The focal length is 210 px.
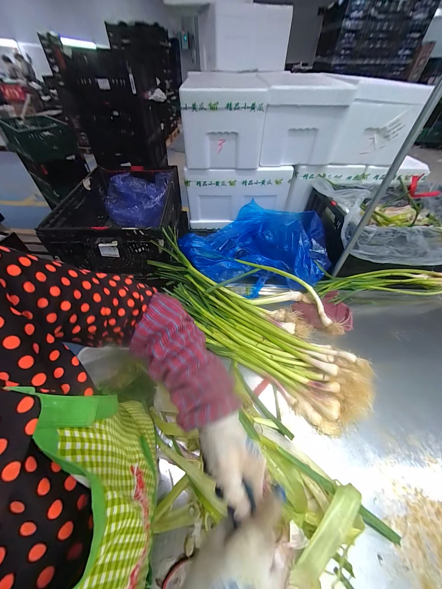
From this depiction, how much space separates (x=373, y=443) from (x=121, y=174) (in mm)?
1358

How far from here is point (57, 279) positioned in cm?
22.6

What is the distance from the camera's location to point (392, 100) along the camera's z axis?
72.5cm

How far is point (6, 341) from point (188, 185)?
932mm

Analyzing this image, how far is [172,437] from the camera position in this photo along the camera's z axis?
1.497 ft

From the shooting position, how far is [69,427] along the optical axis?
0.587 feet

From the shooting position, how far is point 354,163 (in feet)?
2.861

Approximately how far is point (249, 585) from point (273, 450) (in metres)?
0.261

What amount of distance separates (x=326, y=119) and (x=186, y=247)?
0.679 meters

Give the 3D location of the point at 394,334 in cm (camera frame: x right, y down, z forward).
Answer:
(56.2, 12.9, 67.6)

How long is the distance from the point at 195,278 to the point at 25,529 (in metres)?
0.621

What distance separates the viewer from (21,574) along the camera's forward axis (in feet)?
0.447

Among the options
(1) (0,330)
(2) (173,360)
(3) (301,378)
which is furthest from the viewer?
(3) (301,378)

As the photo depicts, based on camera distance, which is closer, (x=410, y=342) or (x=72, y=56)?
(x=410, y=342)

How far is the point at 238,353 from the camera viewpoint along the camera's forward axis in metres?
0.599

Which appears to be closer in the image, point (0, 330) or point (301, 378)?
point (0, 330)

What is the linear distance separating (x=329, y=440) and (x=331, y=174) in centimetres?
96.7

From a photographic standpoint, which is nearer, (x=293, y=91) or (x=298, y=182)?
(x=293, y=91)

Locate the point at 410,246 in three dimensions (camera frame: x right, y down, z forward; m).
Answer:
(0.611, -0.156, 0.675)

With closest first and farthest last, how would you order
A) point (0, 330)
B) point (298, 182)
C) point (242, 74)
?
1. point (0, 330)
2. point (298, 182)
3. point (242, 74)

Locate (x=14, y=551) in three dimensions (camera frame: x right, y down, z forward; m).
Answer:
(-0.134, 0.167, 0.136)

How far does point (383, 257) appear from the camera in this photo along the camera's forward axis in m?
0.703

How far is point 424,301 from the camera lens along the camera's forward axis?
793 mm
